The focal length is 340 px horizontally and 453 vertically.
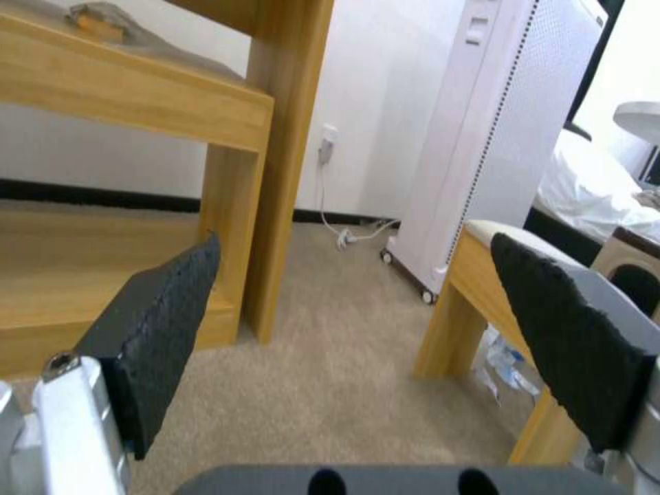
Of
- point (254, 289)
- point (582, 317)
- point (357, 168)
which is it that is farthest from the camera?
point (357, 168)

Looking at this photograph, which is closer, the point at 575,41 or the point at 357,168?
the point at 575,41

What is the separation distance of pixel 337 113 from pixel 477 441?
1098 millimetres

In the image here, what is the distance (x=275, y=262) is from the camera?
2.658 ft

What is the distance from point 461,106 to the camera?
118.9 centimetres

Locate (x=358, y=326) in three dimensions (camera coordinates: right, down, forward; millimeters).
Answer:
(91, 194, 1083)

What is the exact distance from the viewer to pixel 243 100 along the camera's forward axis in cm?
64.1

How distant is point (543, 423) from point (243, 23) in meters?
1.010

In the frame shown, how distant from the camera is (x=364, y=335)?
1060mm

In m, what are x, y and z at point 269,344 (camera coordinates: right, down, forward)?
(-0.164, 0.195, 0.892)

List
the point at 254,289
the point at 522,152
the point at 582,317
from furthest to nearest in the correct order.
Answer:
the point at 522,152, the point at 254,289, the point at 582,317

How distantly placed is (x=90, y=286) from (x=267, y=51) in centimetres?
57.3

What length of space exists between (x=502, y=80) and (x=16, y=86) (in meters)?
1.173

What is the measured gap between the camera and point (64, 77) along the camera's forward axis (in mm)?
494

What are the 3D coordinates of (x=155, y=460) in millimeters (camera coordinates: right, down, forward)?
(-314, 287, 587)

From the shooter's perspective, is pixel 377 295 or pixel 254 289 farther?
pixel 377 295

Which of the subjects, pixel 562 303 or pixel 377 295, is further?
pixel 377 295

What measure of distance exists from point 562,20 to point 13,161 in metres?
1.714

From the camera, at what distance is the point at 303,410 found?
767 millimetres

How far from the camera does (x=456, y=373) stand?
105.0 cm

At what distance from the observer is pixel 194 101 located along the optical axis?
597mm

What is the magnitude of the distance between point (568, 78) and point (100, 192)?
1648mm

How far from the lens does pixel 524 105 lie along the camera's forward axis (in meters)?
1.103
